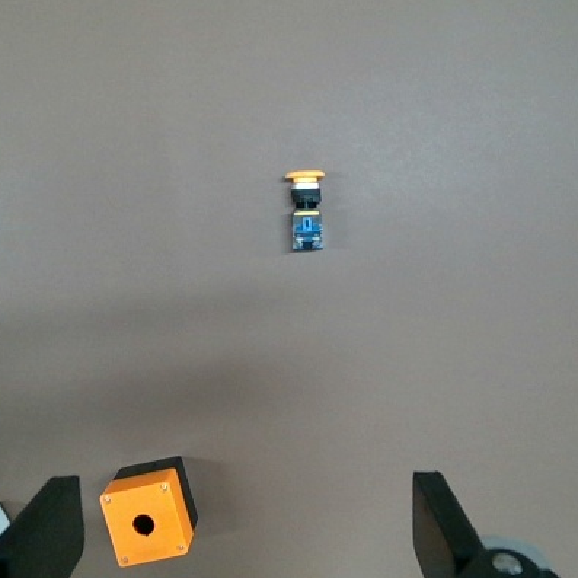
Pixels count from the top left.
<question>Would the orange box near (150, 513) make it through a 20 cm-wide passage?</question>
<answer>Yes</answer>
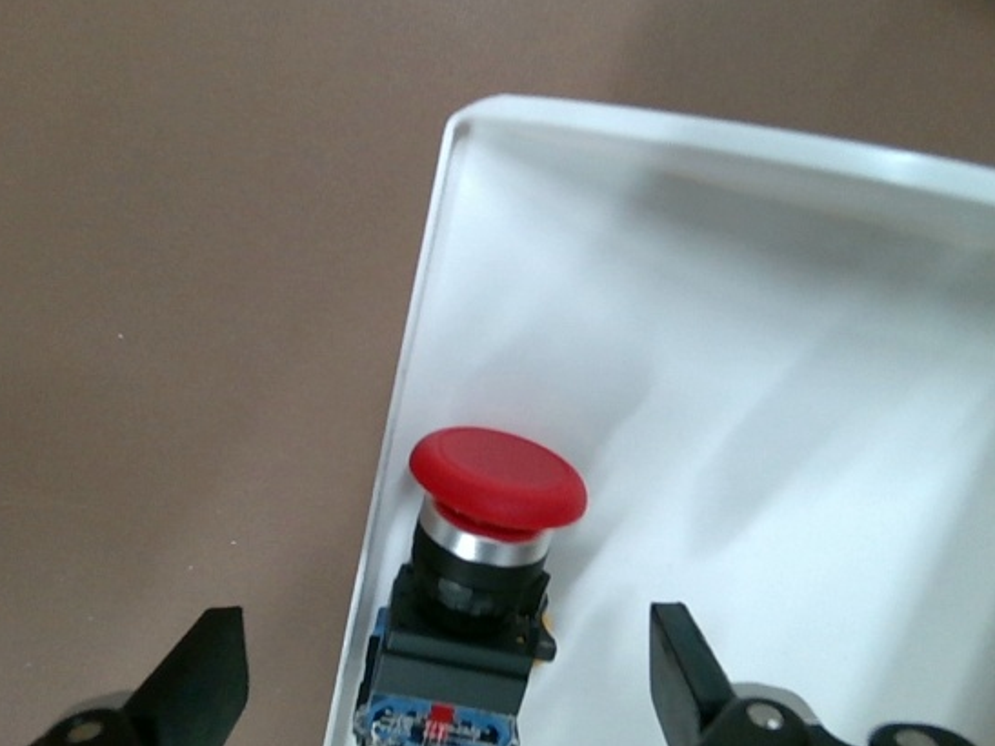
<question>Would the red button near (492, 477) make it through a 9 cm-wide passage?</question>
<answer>Yes</answer>
